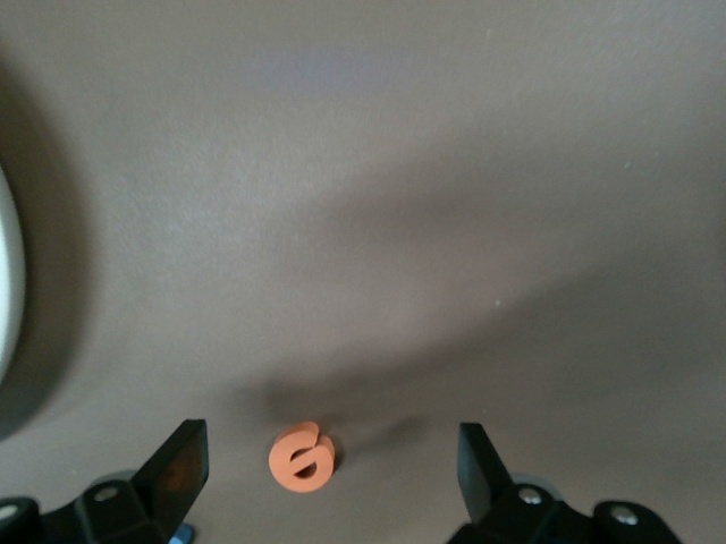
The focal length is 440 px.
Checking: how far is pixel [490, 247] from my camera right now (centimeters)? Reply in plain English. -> Looking through the camera, pixel [490, 247] is about 16.2 centimeters away.
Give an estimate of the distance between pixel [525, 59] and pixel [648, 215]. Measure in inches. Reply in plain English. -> The Euclidean distance from pixel [525, 59] to pixel [648, 215] measures 2.8 inches.
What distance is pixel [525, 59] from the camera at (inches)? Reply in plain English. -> Pixel [525, 59] has a depth from the camera of 6.0 inches.
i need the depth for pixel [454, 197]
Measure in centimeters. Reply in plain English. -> In camera coordinates, pixel [454, 197] has a depth of 16.0 centimeters.
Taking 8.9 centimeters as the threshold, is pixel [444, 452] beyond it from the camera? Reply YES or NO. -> YES
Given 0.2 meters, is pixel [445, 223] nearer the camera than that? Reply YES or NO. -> YES
